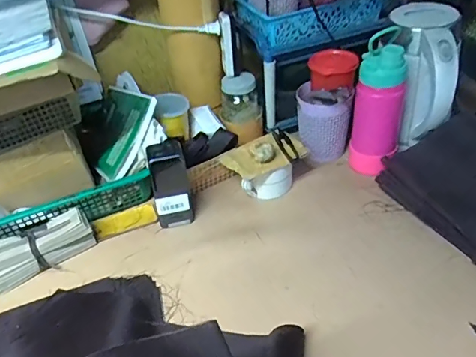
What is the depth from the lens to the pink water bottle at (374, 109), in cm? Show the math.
Edge pixels: (390, 26), (368, 175)
Physical size across the line of sight ~ 23.5 cm
Apparent size = sqrt((390 - 368)**2 + (175 - 26)**2) = 151 px
Focal length ~ 430 px
Distance from the camera = focal length * physical size / apparent size = 430 * 23.5 / 151 = 66.9 cm
